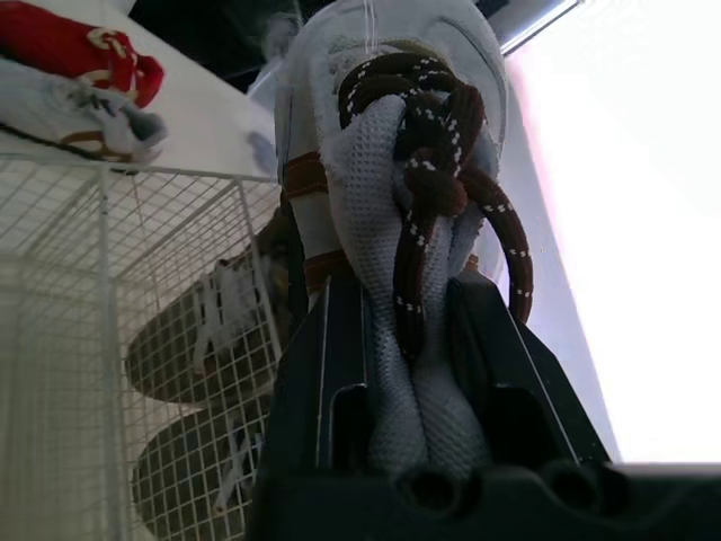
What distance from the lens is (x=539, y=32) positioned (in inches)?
35.02

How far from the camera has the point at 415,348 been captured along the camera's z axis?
0.07 m

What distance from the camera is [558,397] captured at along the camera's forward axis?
6.2 cm

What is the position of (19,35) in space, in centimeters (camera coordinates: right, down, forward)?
(-33.3, -22.4, 42.9)

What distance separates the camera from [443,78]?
85mm

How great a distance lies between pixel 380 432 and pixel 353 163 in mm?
44

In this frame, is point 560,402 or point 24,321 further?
point 24,321

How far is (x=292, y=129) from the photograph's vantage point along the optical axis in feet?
0.38

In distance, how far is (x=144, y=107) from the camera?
58.1 cm

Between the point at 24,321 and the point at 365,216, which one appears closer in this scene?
the point at 365,216

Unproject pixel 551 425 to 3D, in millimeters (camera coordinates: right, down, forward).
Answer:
(25, 21, 58)

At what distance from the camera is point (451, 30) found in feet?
0.42

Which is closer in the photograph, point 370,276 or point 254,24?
point 370,276

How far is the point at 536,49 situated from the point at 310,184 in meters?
0.95

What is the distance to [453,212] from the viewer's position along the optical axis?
2.75 inches

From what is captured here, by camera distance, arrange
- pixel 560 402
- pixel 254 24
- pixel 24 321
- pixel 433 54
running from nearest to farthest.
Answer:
pixel 560 402 < pixel 433 54 < pixel 24 321 < pixel 254 24

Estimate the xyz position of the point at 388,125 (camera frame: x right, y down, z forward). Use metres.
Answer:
(0.004, -0.024, 0.076)

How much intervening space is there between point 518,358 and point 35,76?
0.52 metres

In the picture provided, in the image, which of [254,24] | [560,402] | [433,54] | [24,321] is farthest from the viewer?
[254,24]

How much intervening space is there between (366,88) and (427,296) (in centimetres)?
4.3

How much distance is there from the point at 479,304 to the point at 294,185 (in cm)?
6.0

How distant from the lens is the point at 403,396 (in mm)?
69
